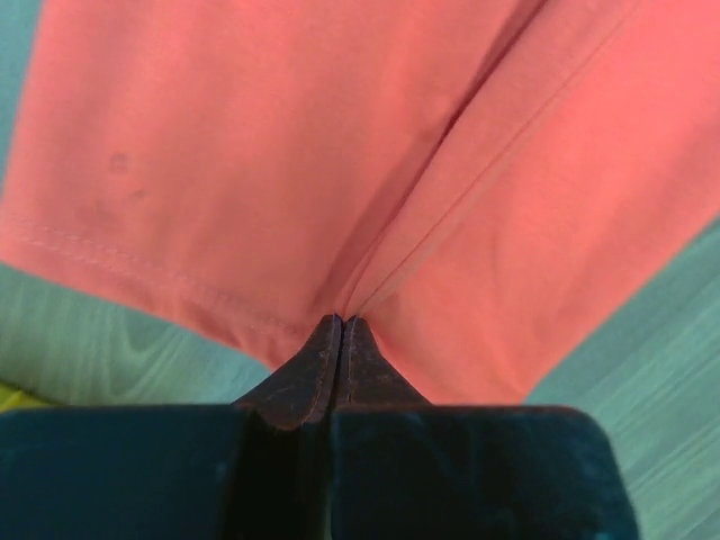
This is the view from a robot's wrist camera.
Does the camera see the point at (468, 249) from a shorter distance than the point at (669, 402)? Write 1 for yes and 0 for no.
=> 1
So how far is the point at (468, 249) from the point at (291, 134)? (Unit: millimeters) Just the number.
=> 69
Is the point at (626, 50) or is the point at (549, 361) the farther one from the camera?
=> point at (549, 361)
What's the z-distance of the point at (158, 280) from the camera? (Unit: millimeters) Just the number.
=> 157
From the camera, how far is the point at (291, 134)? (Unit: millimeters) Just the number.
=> 136
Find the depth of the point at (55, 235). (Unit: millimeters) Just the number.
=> 151
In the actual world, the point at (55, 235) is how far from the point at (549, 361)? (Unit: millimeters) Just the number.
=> 186
